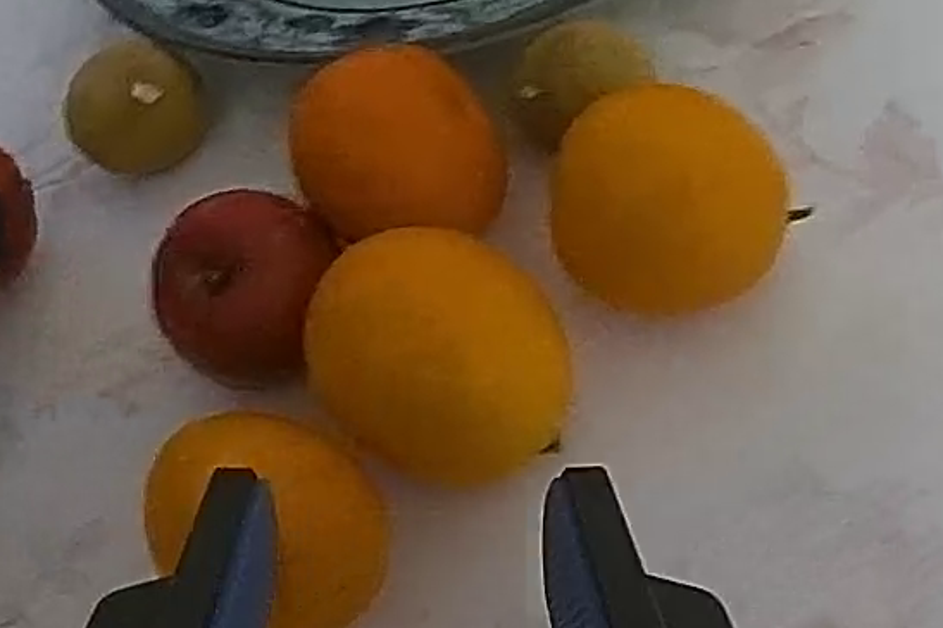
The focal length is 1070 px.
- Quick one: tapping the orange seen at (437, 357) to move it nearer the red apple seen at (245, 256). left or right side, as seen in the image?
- right
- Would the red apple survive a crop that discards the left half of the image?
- no
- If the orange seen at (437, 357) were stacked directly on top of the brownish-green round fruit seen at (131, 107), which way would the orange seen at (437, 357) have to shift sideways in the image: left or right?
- left
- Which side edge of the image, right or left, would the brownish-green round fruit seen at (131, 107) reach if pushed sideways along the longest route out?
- right
